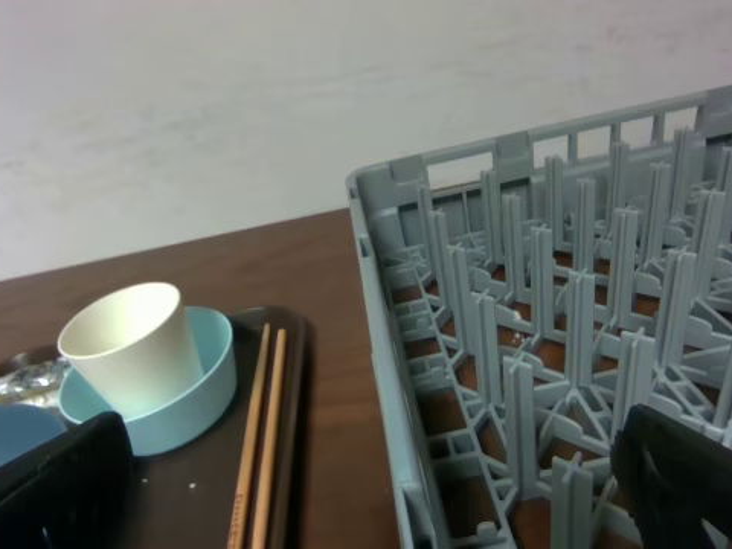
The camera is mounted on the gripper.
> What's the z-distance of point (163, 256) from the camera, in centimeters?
Around 60.9 centimeters.
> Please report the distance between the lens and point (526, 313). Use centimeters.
Estimated at 37.9 centimeters.
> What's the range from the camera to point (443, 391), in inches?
Estimated at 12.3 inches.
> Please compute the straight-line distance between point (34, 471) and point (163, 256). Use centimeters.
About 57.5 centimeters.
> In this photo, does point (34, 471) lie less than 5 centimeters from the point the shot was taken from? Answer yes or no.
no
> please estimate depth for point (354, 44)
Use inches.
21.0 inches or so.
